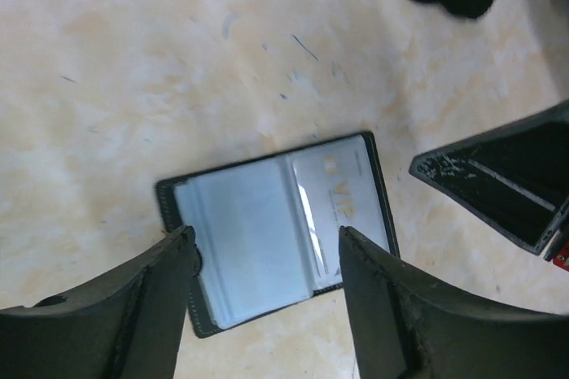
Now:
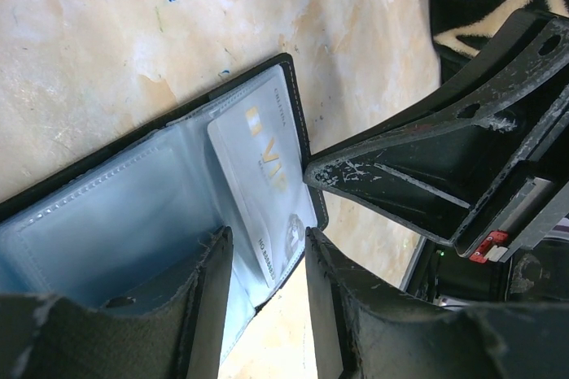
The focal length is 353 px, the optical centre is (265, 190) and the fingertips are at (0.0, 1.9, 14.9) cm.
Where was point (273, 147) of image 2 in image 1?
[346, 186]
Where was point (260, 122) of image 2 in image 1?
[336, 167]
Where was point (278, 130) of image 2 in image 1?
[354, 176]
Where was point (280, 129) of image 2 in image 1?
[356, 177]
